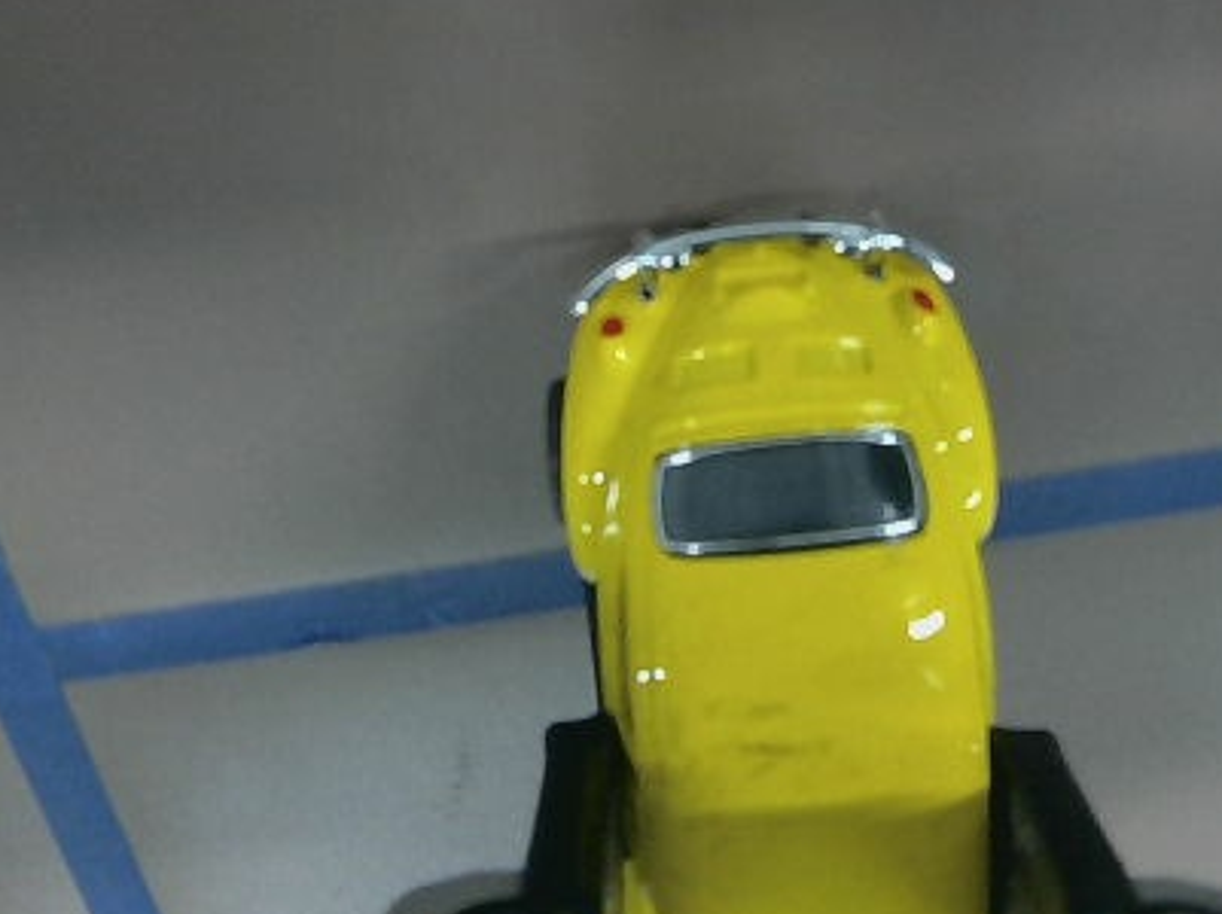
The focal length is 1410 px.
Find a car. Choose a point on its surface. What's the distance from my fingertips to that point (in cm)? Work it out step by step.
Where the fingertips would meet: pixel (797, 813), depth: about 16.0 cm
Car: pixel (778, 455), depth: about 13.9 cm
Forward = object depth - fingertip depth = 13.9 - 16.0 = -2.1 cm
Right of the fingertips: about -0.3 cm
Down from the fingertips: about -4.3 cm
Straight-line distance = sqrt(forward^2 + right^2 + down^2) = sqrt((-2.1)^2 + (-0.3)^2 + (-4.3)^2) = 4.8 cm
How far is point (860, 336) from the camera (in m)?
0.145
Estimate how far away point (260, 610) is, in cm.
19.2
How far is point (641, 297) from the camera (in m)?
0.149
